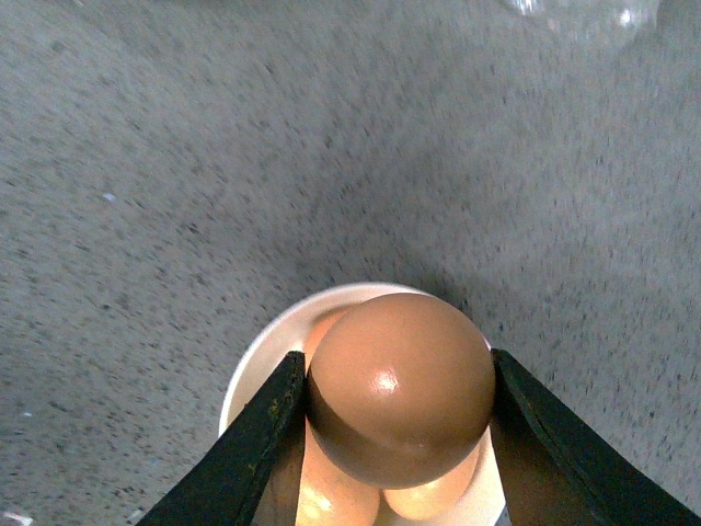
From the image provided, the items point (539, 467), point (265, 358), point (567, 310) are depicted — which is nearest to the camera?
point (539, 467)

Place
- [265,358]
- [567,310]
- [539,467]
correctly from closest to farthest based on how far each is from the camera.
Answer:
[539,467] → [265,358] → [567,310]

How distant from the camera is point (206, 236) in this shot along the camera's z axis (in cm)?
21.5

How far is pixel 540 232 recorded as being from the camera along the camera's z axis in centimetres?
23.7

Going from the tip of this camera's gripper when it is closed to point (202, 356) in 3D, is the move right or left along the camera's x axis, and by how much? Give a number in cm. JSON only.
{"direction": "left", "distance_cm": 7.8}

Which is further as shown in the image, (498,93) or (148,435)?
(498,93)

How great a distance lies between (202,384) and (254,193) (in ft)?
0.316

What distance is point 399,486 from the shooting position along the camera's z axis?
3.52 inches

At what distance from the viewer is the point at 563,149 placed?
0.815ft

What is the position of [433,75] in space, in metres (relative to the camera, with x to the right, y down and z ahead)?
(0.047, -0.110, 0.246)

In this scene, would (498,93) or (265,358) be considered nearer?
(265,358)

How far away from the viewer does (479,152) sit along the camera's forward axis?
0.791 ft

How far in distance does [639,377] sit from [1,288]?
321 millimetres

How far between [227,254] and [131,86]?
10.3 cm

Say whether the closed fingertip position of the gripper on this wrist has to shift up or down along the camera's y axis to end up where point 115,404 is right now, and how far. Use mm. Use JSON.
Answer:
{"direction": "down", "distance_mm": 40}

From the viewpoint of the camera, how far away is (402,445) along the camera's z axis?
0.083m

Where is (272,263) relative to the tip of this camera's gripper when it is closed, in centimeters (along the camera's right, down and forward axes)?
(-4.7, -2.5, 11.5)

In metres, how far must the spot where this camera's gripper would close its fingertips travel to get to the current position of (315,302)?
0.073

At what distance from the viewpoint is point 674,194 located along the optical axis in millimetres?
253

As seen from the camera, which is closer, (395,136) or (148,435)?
(148,435)

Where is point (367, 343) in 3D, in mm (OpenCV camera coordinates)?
(3, 15, 89)

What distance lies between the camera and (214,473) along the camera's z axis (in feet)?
0.206

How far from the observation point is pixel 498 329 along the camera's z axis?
0.224 meters

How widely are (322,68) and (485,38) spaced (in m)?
0.100

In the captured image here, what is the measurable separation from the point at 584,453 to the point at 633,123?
0.850ft

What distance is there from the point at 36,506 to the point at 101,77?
205 mm

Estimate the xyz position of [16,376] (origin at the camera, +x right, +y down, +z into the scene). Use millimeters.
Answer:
(-151, 49, 195)
